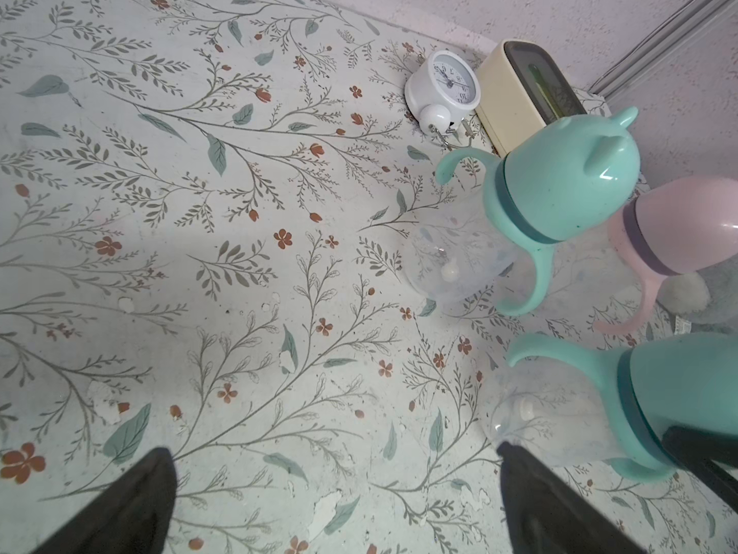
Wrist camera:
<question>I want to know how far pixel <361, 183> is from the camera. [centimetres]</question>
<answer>34.1 cm</answer>
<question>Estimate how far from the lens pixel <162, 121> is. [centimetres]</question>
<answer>27.0 cm</answer>
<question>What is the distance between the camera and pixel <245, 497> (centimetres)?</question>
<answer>21.2 cm</answer>
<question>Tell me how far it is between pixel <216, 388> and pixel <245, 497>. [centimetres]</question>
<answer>6.5 cm</answer>
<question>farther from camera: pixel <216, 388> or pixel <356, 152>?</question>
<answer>pixel <356, 152></answer>
